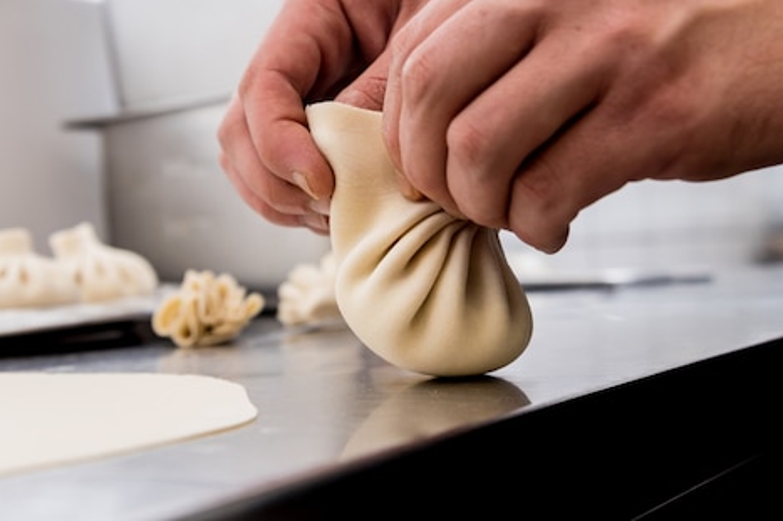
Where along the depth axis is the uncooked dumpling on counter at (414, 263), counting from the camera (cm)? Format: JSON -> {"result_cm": 45.9}
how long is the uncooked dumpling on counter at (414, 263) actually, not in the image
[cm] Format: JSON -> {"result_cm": 9.0}
